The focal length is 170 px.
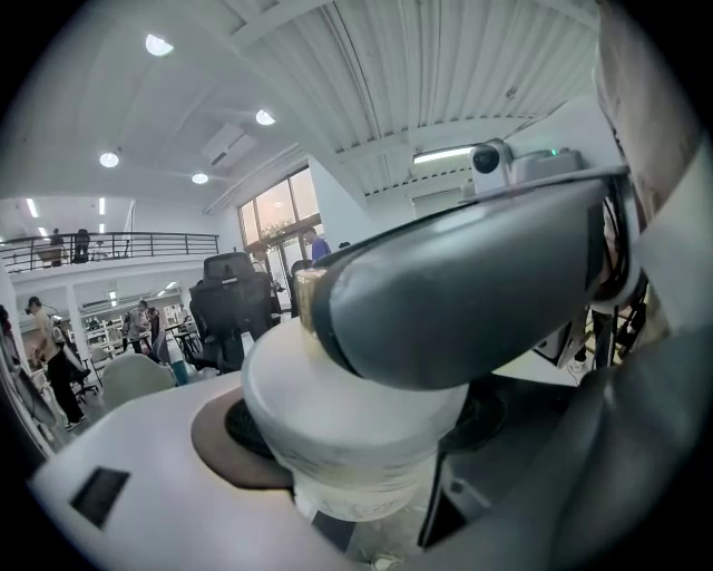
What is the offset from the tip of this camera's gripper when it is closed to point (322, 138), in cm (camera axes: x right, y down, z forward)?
(-40.0, -172.4, 146.2)

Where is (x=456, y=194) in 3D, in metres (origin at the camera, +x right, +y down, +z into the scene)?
(2.397, -2.133, 3.424)

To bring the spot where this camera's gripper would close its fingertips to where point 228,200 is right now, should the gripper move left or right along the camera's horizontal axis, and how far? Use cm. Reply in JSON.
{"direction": "left", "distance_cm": 452.7}

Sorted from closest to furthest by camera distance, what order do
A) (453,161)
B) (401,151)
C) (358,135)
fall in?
(358,135) < (401,151) < (453,161)

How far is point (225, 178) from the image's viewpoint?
4.020m

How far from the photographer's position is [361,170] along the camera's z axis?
260.6 centimetres

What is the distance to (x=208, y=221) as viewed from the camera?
4860 millimetres

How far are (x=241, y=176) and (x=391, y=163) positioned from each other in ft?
14.968

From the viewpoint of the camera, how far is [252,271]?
1006mm

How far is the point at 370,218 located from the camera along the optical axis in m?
3.914

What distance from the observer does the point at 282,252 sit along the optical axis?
512.0 centimetres

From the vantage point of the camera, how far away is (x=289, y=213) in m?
4.788

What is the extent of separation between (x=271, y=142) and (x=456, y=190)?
5.043 meters

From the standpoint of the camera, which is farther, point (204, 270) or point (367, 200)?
point (367, 200)

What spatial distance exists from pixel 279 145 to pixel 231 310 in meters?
4.951

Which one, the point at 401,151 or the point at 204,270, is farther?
the point at 401,151

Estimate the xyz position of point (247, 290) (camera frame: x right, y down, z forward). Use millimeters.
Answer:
(-713, 48, 992)

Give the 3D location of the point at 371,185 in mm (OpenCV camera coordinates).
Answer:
(327, -2119, 3343)

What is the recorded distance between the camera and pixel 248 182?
4.359m

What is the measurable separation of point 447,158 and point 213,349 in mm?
4448

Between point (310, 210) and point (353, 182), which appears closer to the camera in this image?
point (353, 182)

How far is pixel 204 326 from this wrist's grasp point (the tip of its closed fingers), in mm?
1680

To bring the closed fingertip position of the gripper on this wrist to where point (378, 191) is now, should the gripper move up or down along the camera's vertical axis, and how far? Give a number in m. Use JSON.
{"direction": "up", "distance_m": 2.254}

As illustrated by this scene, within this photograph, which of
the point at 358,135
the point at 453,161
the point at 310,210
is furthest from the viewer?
the point at 310,210

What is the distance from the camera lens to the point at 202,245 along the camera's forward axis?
177.18 inches

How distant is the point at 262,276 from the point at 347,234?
3300mm

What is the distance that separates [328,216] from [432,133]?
3054mm
